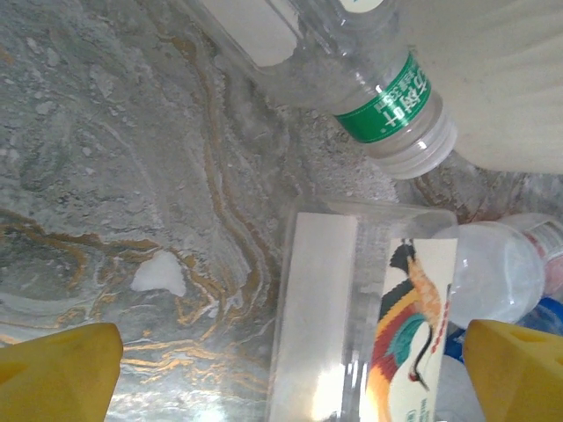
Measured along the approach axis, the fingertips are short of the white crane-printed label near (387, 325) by 1.9 cm.
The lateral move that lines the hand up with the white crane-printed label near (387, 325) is 3.2 cm to the right.
